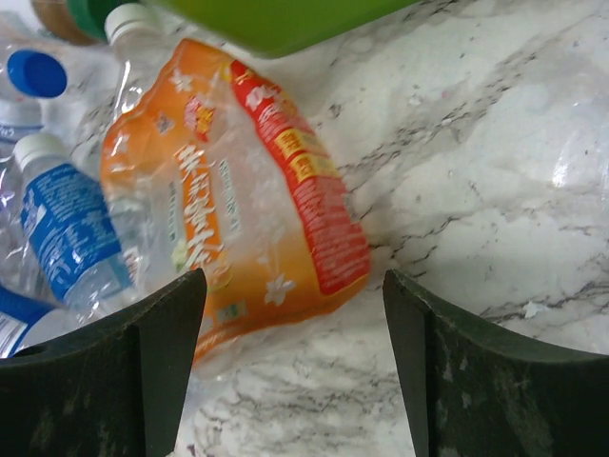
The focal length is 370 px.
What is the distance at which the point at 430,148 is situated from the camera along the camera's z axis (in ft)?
0.581

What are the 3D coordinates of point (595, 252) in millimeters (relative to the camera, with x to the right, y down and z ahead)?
(118, 9, 151)

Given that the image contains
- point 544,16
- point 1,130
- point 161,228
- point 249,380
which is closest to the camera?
point 544,16

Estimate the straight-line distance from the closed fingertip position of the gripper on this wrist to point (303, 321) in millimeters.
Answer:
17

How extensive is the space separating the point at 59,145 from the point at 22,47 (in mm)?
82

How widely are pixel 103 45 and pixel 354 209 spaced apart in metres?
0.228

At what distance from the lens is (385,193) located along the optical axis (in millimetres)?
188

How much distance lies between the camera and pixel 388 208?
18.8 cm

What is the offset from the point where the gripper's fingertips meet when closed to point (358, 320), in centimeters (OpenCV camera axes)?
(3.3, 2.8, 4.9)

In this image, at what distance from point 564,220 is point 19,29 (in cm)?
34.5

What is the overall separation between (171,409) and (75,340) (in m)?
0.044

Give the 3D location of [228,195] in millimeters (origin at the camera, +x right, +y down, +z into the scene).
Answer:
(-36, -16, 172)

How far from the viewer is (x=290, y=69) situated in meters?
0.207

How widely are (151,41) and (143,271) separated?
0.127 meters

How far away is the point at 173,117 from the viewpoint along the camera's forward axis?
0.608 ft

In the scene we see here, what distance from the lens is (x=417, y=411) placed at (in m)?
0.106

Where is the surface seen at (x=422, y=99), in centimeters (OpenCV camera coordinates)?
(5.5, -6.3, 17.8)

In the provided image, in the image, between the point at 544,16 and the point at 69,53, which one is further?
the point at 69,53

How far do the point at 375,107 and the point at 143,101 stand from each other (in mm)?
119

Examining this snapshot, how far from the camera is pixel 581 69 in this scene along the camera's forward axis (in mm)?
150

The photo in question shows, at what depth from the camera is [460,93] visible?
170mm

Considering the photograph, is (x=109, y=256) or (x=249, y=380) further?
(x=249, y=380)

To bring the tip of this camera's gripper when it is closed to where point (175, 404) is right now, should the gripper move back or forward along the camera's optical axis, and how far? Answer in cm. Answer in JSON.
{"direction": "back", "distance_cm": 3.3}

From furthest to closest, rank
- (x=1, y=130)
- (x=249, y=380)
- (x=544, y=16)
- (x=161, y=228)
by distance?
1. (x=1, y=130)
2. (x=249, y=380)
3. (x=161, y=228)
4. (x=544, y=16)

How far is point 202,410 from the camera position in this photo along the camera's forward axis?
0.251 meters

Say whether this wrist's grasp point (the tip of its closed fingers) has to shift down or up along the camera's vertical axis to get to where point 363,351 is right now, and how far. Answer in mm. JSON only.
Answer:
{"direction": "down", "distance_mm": 45}

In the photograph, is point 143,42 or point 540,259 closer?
point 540,259
